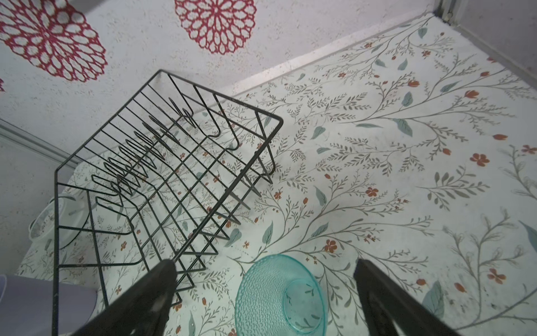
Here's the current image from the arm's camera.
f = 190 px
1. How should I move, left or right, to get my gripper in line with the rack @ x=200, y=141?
left
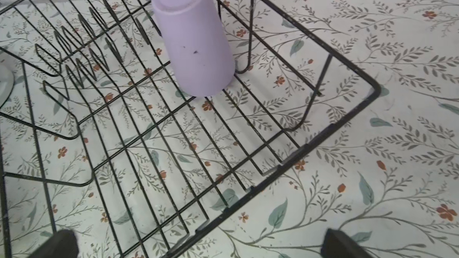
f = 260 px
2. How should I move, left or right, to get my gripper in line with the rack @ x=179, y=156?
left
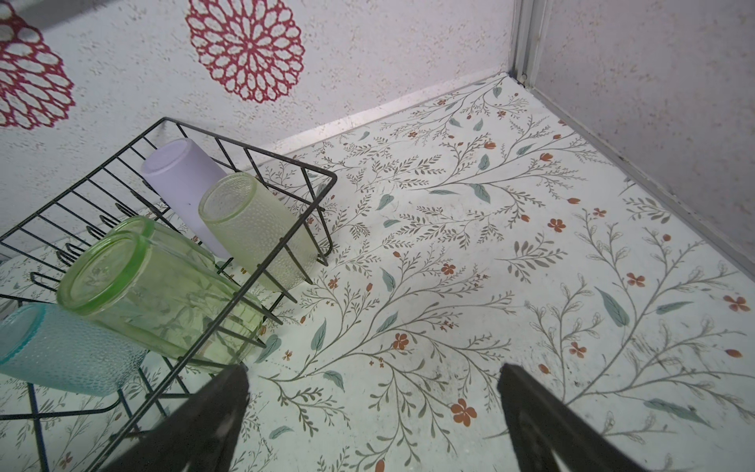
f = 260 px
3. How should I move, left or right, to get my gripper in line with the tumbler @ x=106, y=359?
left
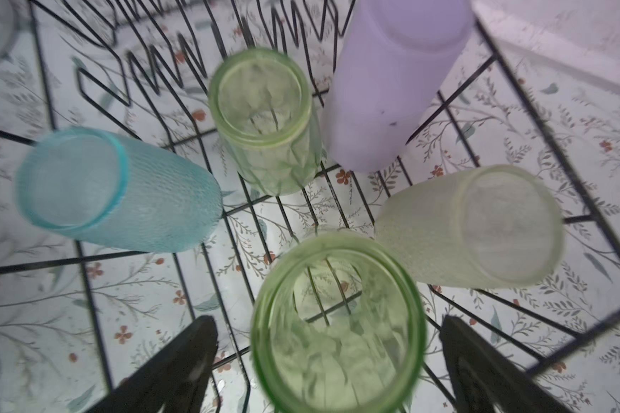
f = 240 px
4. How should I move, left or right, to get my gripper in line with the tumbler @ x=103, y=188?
left
